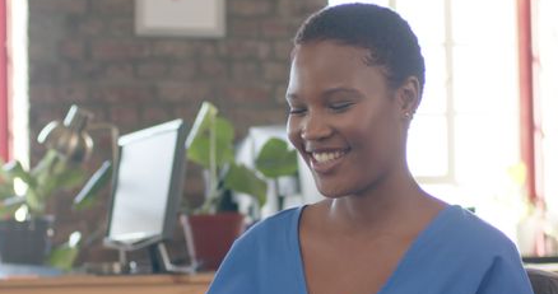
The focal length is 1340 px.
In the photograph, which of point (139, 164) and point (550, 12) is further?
point (550, 12)

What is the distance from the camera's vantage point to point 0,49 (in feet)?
18.0

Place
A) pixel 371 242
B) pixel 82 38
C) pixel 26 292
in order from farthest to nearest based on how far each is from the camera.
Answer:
pixel 82 38 > pixel 26 292 > pixel 371 242

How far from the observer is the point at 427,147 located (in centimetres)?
592

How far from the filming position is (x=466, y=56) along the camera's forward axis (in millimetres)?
5989

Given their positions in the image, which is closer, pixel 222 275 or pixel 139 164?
pixel 222 275

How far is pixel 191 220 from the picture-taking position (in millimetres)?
3577

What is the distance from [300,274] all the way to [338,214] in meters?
0.10

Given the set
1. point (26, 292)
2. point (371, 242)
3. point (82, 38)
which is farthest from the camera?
point (82, 38)

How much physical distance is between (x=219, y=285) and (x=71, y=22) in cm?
369

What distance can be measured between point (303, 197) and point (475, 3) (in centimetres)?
259

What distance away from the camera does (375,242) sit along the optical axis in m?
1.73

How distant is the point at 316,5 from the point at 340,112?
3.87 meters

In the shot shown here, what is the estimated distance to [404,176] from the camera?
5.77 feet

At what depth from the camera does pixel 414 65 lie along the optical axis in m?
1.75

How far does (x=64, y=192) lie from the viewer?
527 cm

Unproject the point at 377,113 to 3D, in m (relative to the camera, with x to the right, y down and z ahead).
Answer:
(0.12, -0.04, 1.71)

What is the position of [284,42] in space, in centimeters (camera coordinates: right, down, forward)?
(2, -42, 549)

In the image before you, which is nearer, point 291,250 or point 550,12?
point 291,250

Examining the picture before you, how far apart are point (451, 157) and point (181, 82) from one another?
129cm

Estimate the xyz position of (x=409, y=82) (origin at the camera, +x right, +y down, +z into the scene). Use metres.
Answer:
(0.17, -0.08, 1.75)

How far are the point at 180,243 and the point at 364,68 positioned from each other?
374 cm

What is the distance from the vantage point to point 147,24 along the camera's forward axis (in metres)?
5.38
